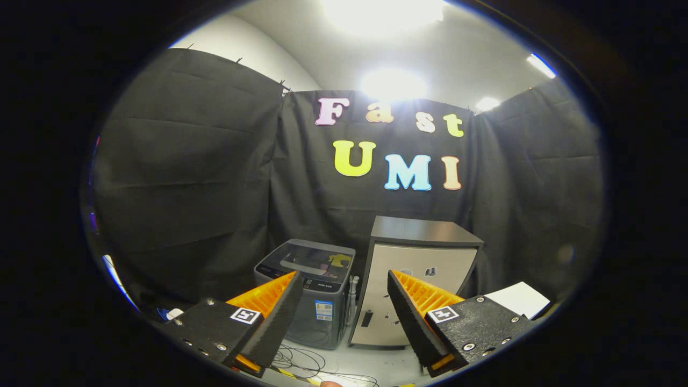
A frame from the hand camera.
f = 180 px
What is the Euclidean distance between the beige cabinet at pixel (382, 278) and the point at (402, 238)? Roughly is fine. 16 cm
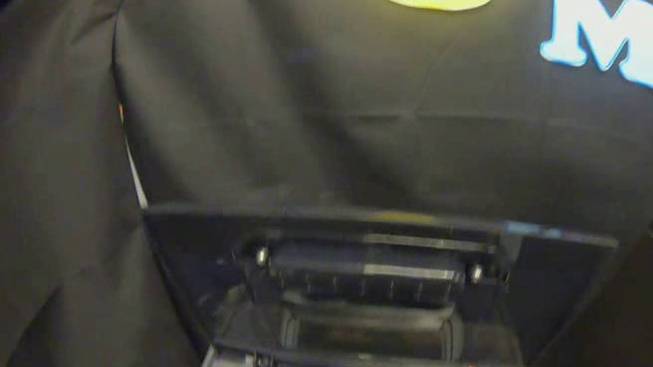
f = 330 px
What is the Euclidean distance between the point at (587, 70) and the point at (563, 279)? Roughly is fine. 65 cm
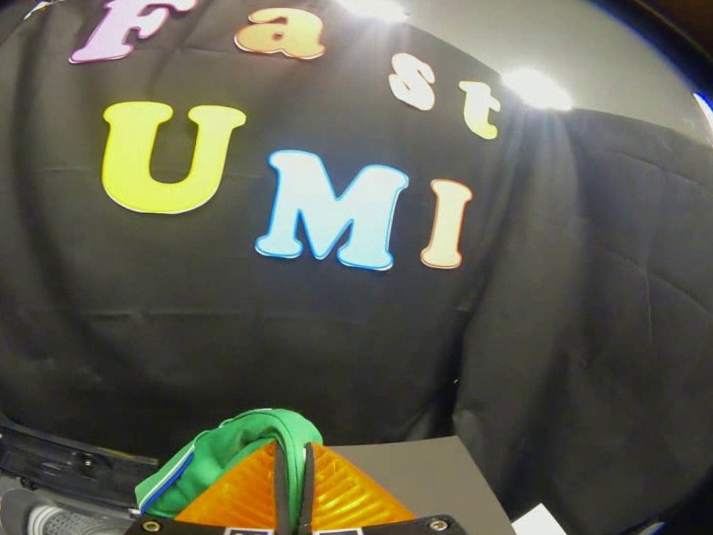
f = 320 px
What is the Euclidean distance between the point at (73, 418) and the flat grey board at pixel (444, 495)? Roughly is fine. 100 cm
